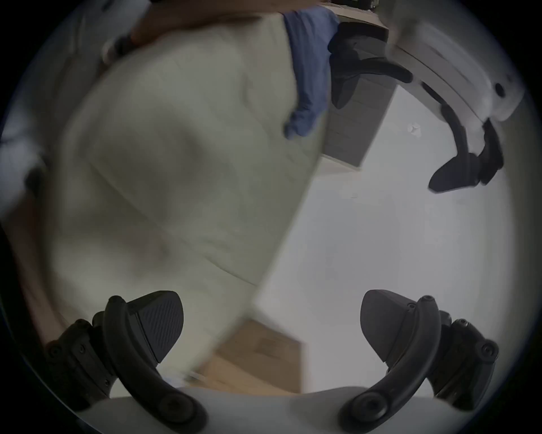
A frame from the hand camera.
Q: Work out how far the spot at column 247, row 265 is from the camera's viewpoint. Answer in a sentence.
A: Looking through the camera, the spot at column 247, row 265 is about 64.7cm away.
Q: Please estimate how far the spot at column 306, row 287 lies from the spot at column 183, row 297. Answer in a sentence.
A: The estimated distance from the spot at column 183, row 297 to the spot at column 306, row 287 is 99.6cm.
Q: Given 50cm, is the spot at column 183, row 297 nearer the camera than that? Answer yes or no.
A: Yes.
